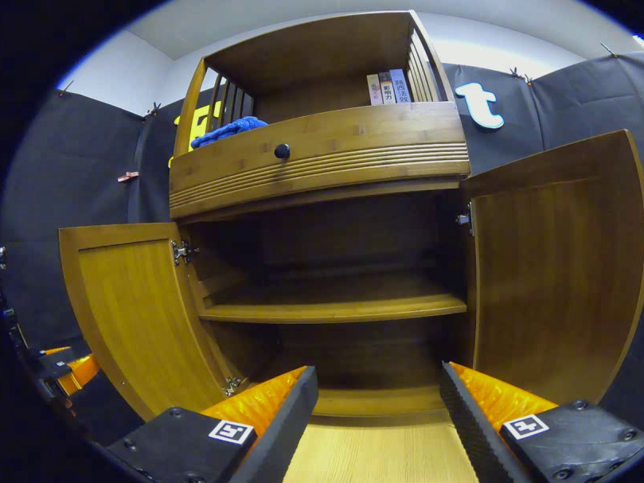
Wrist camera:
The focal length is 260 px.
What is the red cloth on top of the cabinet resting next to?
The cloth is blue, not red; it's by the slatted left side

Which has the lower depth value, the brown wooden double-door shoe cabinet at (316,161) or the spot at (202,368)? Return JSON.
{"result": "brown wooden double-door shoe cabinet at (316,161)"}

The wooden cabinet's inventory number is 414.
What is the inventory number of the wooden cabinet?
The wooden cabinet's inventory number is 414.

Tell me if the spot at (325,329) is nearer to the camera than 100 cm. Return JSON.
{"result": true}

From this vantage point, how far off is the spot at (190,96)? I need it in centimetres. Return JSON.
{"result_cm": 47.6}

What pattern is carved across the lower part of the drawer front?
Horizontal parallel grooves

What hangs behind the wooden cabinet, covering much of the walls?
Dark sheets or curtains

